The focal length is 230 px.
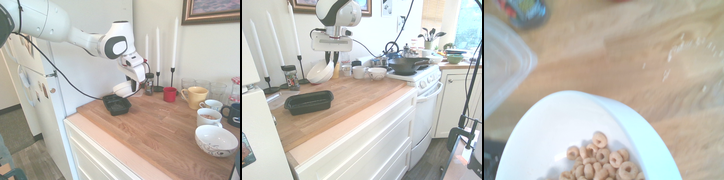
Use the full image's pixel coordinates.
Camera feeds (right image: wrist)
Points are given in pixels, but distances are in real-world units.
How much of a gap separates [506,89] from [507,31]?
0.10 metres

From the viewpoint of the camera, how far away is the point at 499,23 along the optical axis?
38.8 centimetres

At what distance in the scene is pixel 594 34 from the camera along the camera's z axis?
36.5 centimetres

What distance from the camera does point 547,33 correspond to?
374mm

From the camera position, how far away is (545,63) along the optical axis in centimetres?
35.8

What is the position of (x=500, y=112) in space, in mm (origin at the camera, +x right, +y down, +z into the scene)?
(-156, 37, 344)

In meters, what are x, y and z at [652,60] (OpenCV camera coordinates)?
(0.072, -0.043, 0.344)

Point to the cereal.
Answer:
(600, 159)

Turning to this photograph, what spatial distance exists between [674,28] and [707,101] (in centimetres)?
12.1

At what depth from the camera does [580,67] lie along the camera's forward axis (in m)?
0.35

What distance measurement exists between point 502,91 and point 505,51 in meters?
0.07

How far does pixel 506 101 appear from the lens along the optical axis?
34.9 centimetres

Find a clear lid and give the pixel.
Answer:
[502, 63]

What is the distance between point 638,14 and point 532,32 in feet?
0.57

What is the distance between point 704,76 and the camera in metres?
0.33

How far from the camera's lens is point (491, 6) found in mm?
400
